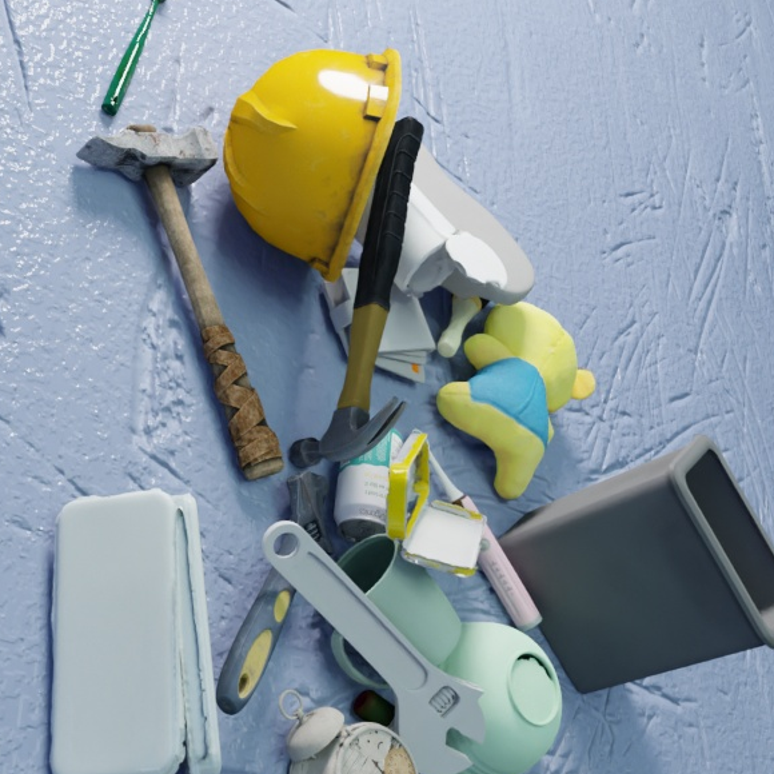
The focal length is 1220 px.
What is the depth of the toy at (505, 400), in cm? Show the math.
Opposite edges: (528, 303), (504, 499)
Real span ≈ 20.5 cm
Span in pixels = √((528 - 504)² + (499 - 303)²) = 197 px
Distance = focal length · real span / span in pixels = 1220 · 20.5 / 197 = 127.0 cm
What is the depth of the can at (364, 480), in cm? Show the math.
Opposite edges: (390, 429), (369, 536)
Real span ≈ 9.6 cm
Span in pixels = √((390 - 369)² + (536 - 429)²) = 109 px
Distance = focal length · real span / span in pixels = 1220 · 9.6 / 109 = 107.4 cm
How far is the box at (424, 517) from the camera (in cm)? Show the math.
Opposite edges: (392, 459), (472, 575)
Real span ≈ 12.2 cm
Span in pixels = √((472 - 392)² + (575 - 459)²) = 141 px
Distance = focal length · real span / span in pixels = 1220 · 12.2 / 141 = 105.6 cm
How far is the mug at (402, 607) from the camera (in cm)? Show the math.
Opposite edges: (382, 534), (382, 691)
Real span ≈ 13.2 cm
Span in pixels = 691 - 534 = 157 px
Distance = focal length · real span / span in pixels = 1220 · 13.2 / 157 = 102.6 cm
